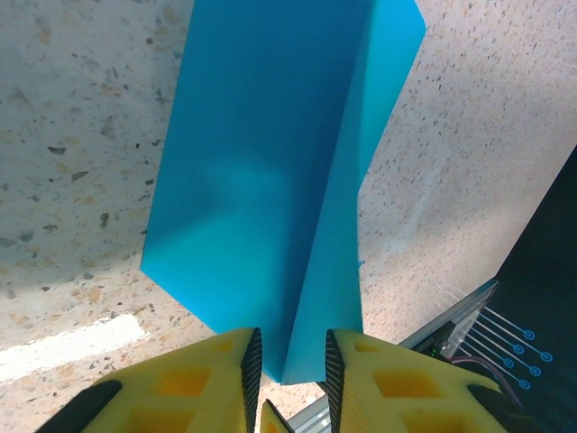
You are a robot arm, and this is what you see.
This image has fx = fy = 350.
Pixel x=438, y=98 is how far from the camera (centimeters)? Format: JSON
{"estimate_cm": 17.9}
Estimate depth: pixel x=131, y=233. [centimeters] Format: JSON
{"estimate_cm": 9.9}
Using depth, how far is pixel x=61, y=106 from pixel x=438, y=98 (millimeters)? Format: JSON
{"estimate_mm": 167}
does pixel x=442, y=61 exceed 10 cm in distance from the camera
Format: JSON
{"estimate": true}
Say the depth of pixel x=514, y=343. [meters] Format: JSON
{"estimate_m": 0.668}
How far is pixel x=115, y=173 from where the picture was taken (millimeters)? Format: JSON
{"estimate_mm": 88}
